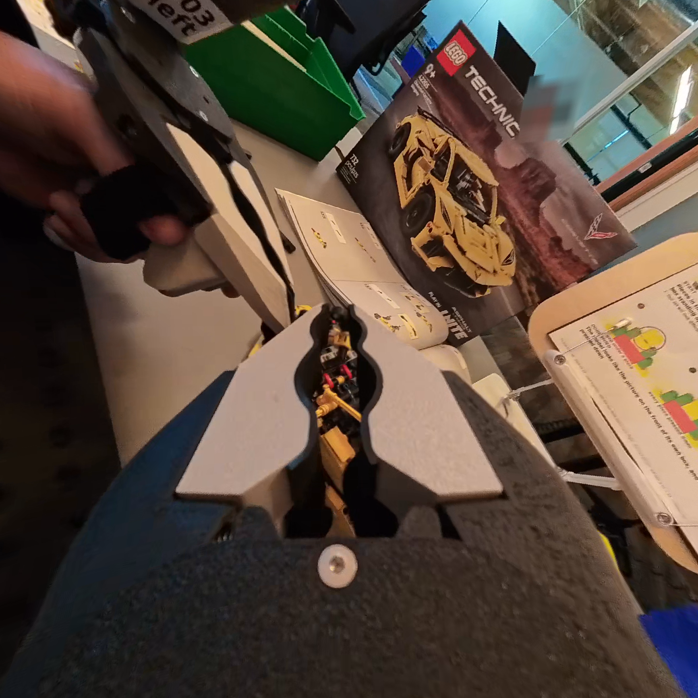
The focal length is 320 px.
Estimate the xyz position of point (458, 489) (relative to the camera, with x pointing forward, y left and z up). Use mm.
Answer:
(65, -22, -28)

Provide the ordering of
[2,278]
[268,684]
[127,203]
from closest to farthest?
[268,684], [127,203], [2,278]

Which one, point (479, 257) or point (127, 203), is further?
point (479, 257)

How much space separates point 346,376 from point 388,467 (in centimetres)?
22.3

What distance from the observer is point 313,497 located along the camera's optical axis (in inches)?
9.20

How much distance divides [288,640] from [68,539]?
154 millimetres

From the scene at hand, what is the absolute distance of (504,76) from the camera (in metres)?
0.423

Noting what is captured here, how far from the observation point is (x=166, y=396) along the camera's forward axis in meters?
0.213

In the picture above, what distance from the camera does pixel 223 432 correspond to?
76 millimetres

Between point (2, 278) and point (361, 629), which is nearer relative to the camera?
point (361, 629)

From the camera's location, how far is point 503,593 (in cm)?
4.8

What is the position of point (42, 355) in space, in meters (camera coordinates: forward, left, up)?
(0.163, 0.156, -0.003)

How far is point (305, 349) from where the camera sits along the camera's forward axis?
0.104 meters

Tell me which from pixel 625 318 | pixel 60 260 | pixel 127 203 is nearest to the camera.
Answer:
pixel 127 203

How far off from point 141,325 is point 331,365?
148 millimetres

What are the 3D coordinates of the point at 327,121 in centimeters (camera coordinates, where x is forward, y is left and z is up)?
(48.3, 3.3, 34.5)

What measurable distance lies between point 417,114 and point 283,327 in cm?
49.3

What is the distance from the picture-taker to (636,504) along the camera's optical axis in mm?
379

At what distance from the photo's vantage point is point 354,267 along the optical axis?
454 mm

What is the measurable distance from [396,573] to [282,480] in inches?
1.12

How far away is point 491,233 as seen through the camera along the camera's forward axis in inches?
18.52

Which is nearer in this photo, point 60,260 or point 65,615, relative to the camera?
point 65,615

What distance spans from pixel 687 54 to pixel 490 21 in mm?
1887
